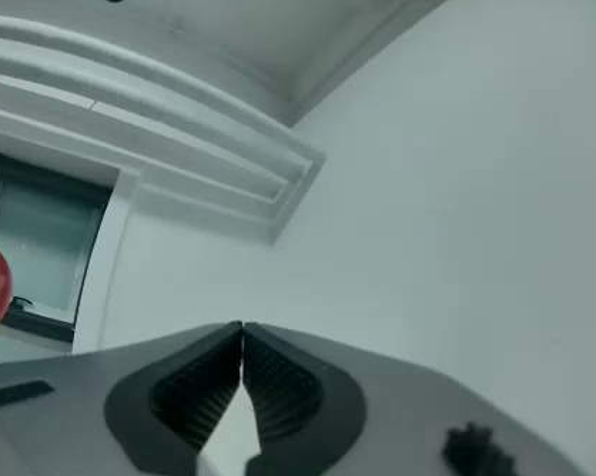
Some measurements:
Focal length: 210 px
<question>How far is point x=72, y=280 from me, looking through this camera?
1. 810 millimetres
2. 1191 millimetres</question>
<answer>1. 810 millimetres</answer>
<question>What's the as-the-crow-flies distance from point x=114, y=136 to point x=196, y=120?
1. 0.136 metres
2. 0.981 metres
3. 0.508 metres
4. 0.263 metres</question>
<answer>3. 0.508 metres</answer>
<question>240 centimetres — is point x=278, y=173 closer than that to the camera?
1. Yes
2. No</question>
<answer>1. Yes</answer>
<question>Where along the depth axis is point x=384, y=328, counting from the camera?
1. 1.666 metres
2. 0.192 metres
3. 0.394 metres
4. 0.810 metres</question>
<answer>4. 0.810 metres</answer>
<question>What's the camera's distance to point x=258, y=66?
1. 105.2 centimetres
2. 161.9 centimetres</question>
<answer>2. 161.9 centimetres</answer>
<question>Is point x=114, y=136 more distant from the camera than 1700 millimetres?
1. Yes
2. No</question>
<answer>2. No</answer>
